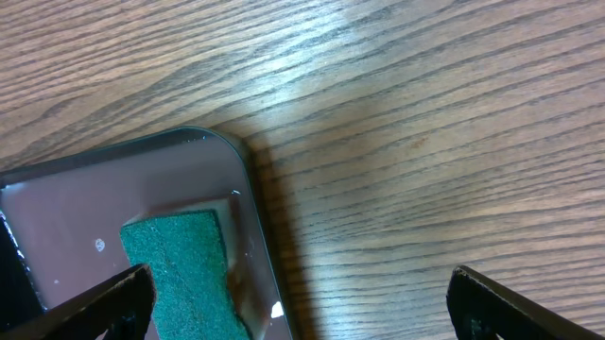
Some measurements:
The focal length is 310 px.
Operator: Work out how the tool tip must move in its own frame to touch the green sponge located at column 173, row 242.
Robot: Left by 6.6 cm, then down by 3.0 cm, then forward by 5.7 cm
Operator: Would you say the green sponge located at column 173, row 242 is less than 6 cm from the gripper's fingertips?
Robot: Nope
